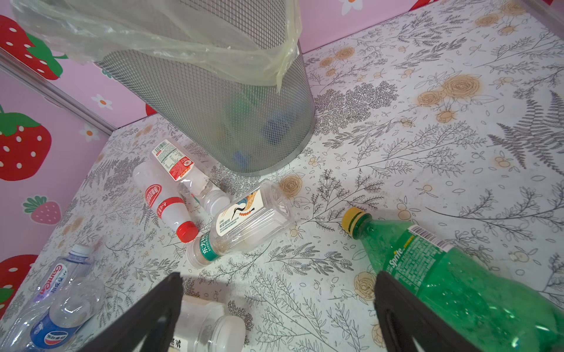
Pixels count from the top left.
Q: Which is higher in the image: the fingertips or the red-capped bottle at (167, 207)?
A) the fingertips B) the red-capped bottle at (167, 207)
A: B
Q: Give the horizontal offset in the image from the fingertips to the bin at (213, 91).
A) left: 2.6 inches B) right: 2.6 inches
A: A
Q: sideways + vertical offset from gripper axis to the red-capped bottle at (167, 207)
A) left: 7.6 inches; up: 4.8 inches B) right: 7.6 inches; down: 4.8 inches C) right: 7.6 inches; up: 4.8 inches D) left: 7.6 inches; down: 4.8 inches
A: D
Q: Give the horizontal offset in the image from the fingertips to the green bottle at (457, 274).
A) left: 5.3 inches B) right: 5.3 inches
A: B
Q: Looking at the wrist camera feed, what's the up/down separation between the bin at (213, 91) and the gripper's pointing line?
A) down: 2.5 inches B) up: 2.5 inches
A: B
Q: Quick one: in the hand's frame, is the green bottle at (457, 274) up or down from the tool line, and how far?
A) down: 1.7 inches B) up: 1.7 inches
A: A
